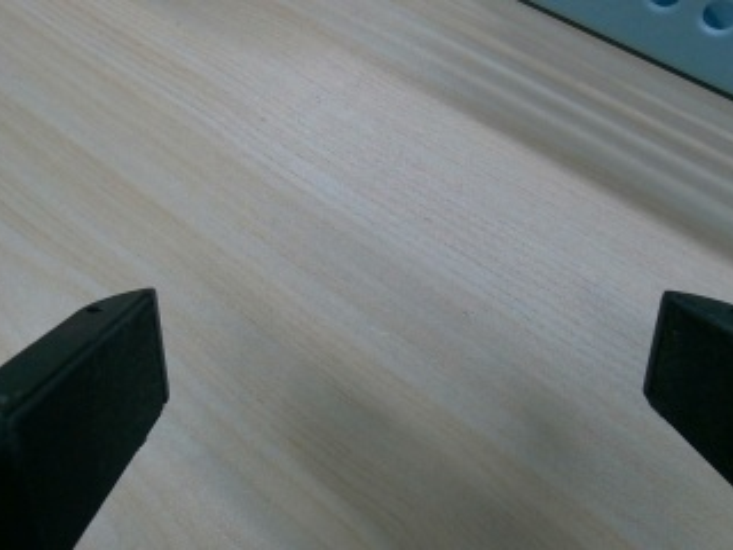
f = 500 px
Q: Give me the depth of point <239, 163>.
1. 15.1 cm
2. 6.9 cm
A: 1
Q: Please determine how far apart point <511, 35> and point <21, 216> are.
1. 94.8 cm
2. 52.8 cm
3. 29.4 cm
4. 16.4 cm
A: 4
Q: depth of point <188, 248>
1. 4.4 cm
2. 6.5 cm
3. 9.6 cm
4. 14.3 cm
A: 4
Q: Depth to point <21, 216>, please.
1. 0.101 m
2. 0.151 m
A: 2
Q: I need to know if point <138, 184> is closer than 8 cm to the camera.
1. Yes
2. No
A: 2
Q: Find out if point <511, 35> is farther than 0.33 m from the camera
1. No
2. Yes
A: 1
